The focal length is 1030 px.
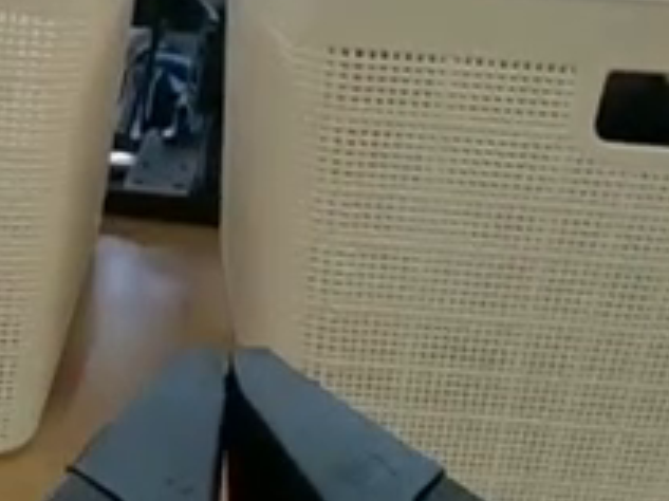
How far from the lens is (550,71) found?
327mm

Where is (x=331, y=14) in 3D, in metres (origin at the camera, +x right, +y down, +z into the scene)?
(-0.002, -0.072, 0.317)

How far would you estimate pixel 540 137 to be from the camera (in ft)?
1.100

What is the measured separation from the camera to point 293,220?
0.346 metres

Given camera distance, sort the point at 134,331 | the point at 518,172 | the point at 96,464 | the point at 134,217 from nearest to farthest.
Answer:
the point at 96,464 → the point at 518,172 → the point at 134,331 → the point at 134,217

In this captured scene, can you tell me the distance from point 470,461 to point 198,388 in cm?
30.1

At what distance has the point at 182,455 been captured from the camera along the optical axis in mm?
78

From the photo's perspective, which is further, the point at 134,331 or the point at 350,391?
the point at 134,331

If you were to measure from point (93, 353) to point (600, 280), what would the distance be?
272 millimetres

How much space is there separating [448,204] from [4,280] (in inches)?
6.78

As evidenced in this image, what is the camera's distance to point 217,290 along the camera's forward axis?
2.079 feet

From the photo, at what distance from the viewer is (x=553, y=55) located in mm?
325

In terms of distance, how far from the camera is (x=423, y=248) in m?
0.348

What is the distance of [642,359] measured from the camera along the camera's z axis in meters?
0.374

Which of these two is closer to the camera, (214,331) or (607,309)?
(607,309)

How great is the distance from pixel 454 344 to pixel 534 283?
1.27 inches

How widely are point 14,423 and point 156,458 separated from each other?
1.204ft

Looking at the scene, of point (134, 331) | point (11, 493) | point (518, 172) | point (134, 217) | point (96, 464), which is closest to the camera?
point (96, 464)

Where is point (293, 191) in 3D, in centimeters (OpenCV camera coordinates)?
(-1.5, -1.9, 34.3)

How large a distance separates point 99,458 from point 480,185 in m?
0.273

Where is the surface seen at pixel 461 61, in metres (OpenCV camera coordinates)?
(0.036, -0.057, 0.322)

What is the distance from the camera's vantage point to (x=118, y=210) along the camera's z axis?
75.2 centimetres

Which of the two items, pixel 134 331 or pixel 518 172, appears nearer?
pixel 518 172
